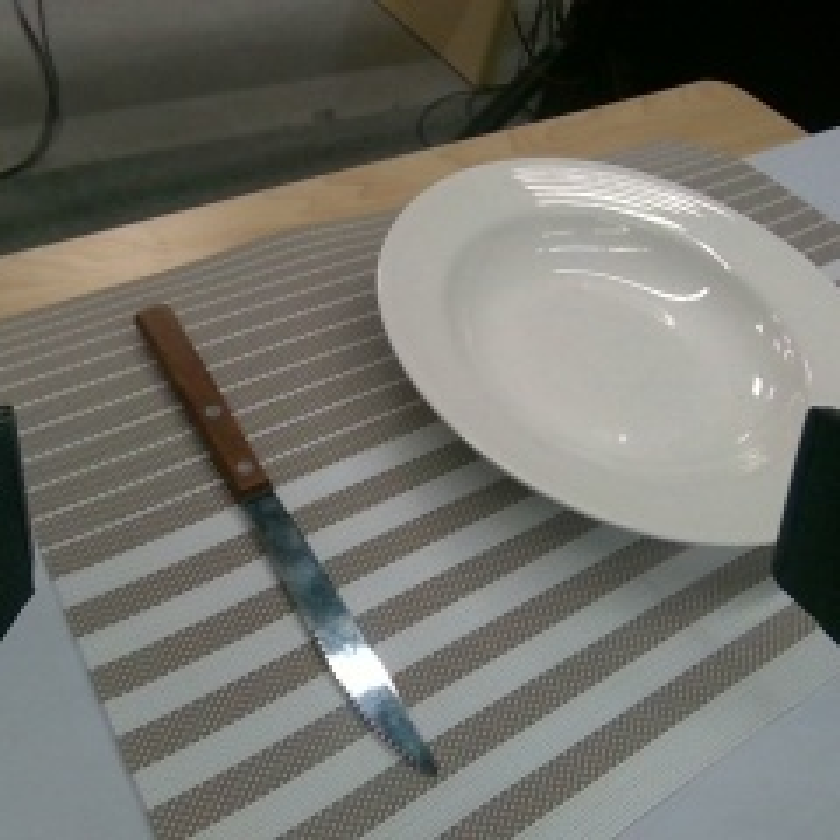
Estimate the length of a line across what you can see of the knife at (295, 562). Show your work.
Real size ≈ 20.0 cm
Endpoints: (144, 310), (417, 767)
Size in the image = √((417 − 144)² + (767 − 310)²) = 532 px
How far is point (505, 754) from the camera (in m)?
0.233
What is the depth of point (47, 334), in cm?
32.4
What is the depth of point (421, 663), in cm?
24.8
